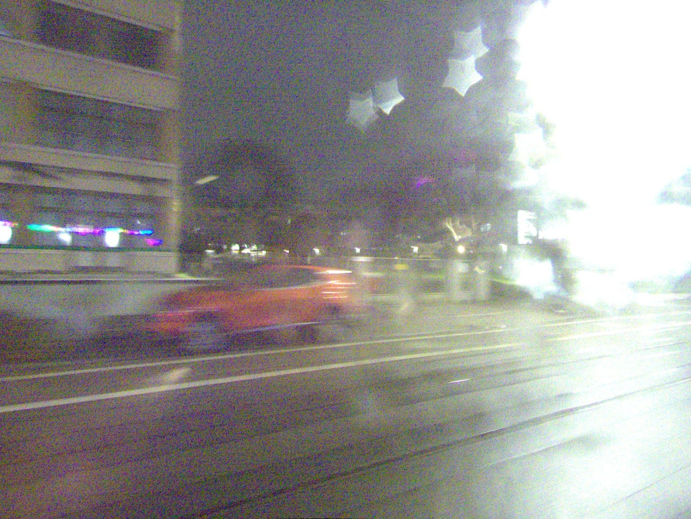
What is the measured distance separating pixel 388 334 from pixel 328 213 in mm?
26761

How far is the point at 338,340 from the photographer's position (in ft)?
29.3

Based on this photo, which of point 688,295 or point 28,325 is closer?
point 28,325

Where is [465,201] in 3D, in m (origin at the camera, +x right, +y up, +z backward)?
(6.55, 3.05, -23.77)

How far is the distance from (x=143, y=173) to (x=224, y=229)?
1380 inches

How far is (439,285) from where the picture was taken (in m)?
22.6

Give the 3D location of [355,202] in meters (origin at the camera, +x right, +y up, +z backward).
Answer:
(0.77, 4.49, -34.99)

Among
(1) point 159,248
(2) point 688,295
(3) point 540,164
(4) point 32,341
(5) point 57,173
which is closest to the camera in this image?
(4) point 32,341

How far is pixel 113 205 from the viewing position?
19659mm

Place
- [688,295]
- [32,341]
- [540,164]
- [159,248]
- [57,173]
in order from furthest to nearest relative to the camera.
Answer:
[688,295], [159,248], [57,173], [540,164], [32,341]

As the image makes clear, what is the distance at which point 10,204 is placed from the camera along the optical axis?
56.2 feet

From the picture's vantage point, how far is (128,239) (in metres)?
19.8

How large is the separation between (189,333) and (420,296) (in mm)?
12268

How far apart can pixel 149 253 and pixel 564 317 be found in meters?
17.8

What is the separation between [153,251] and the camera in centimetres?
2015

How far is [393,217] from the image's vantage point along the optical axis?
26541 millimetres

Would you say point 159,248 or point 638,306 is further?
point 159,248

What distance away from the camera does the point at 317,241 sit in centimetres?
3630

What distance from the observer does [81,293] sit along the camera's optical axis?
10914 mm

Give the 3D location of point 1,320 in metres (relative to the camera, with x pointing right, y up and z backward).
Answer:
(-5.85, -0.99, -6.89)

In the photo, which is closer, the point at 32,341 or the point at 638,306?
the point at 32,341

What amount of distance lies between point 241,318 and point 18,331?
3.81 meters

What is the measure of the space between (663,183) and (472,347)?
56.8 meters
